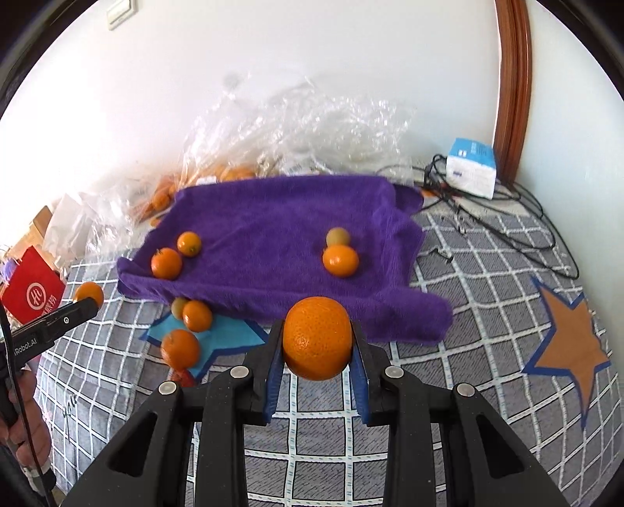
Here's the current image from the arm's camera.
Query: Can you see whether the blue-white box @ <472, 167> or pixel <148, 413> is farther from the camera?
Result: Measured from the camera, the farther of the blue-white box @ <472, 167> and pixel <148, 413> is the blue-white box @ <472, 167>.
Query: What distance is there between pixel <241, 186> and the blue-white box @ <472, 167> in millimetres?
Result: In the real scene, pixel <241, 186> and the blue-white box @ <472, 167> are separated by 368mm, point to point.
Query: how far is it pixel <355, 123> to pixel <483, 303>
Give it in millimetres.
Result: Measured point to point, pixel <355, 123> and pixel <483, 303> are 321mm apart.
Query: camera to pixel <241, 186> distance pls
Give it in millimetres.
Result: Pixel <241, 186> has a depth from the camera of 351mm.
